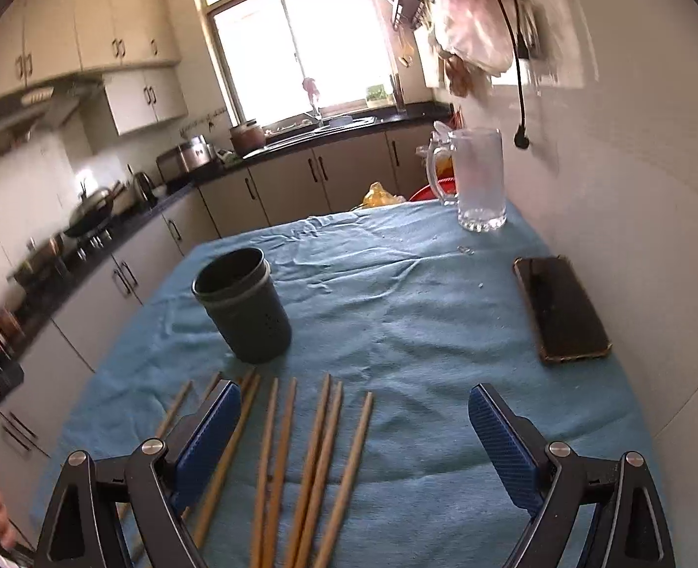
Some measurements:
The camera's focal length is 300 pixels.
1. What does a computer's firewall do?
It monitors network traffic and blocks connections that break its security rules.
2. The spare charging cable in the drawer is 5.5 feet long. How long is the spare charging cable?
The spare charging cable is 5.5 feet long.
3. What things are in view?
Dark cup, wooden sticks, glass mug, phone, blue cloth, kitchen cabinets, window
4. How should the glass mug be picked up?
Grip it gently and firmly by its handle or body, since glass can break or slip.
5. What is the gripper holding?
Nothing; its jaws are open
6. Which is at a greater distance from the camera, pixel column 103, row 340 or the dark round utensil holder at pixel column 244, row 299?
pixel column 103, row 340
